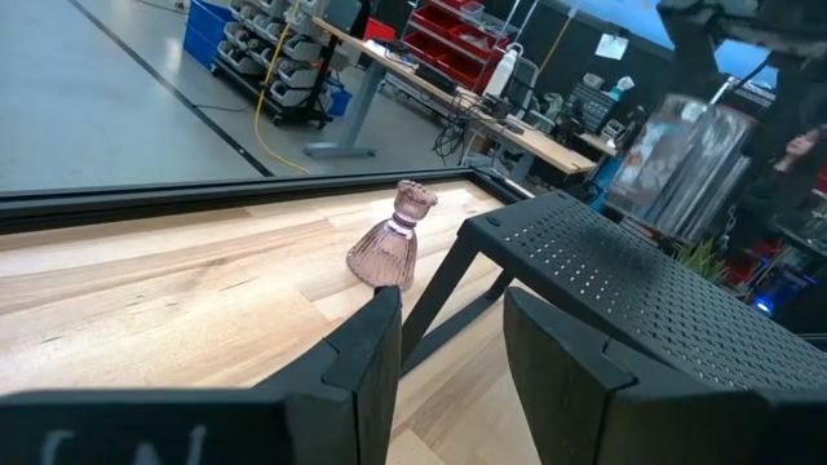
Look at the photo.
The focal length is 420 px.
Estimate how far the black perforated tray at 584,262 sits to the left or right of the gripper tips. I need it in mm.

93 mm right

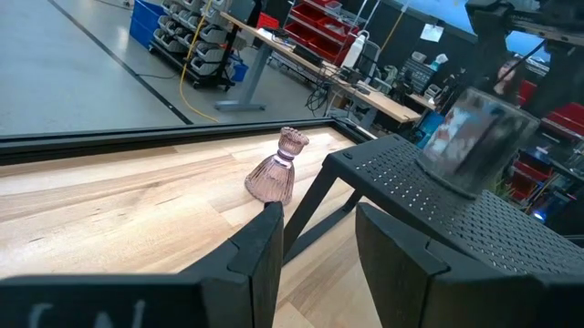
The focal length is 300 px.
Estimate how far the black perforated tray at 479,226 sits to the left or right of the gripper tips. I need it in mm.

145 mm right

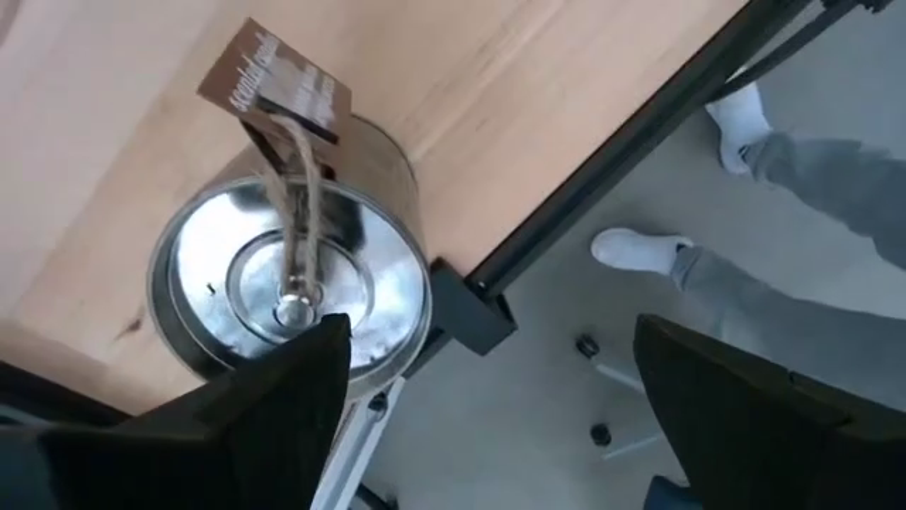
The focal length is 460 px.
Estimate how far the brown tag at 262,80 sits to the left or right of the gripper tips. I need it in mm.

60 mm left

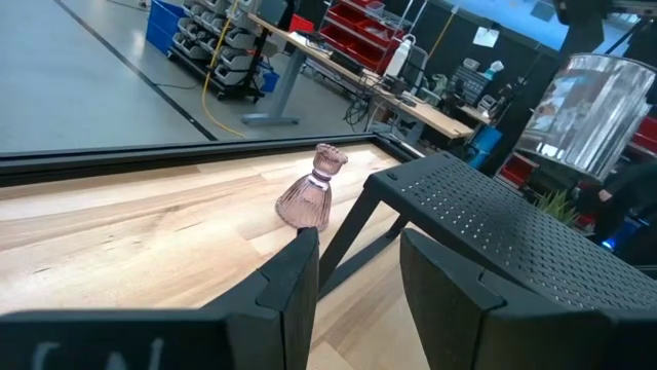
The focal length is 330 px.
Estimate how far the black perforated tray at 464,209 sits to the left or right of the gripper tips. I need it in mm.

93 mm right

